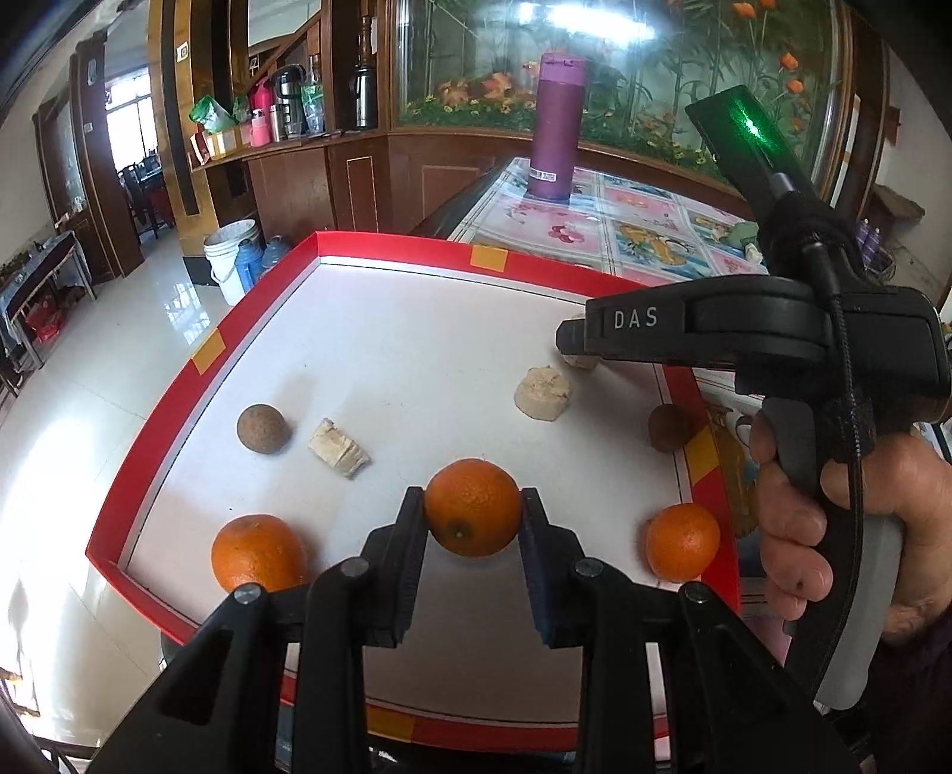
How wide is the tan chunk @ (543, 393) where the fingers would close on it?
0.025 m
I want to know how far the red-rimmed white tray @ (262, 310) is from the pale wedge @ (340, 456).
0.132 m
